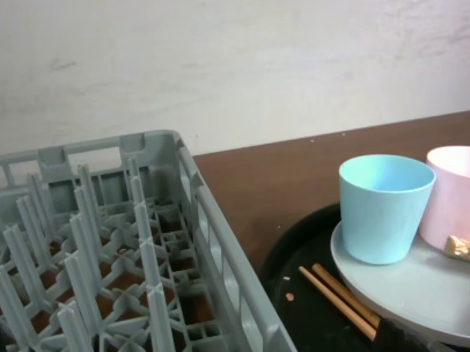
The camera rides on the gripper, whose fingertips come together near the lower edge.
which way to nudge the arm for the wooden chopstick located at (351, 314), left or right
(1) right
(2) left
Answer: 1
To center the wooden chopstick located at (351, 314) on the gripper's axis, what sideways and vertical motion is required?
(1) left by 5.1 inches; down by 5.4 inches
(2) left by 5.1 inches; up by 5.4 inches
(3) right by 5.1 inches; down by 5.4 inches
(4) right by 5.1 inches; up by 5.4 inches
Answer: 3
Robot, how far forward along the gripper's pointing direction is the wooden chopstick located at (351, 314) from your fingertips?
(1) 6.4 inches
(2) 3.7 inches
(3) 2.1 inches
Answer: 1
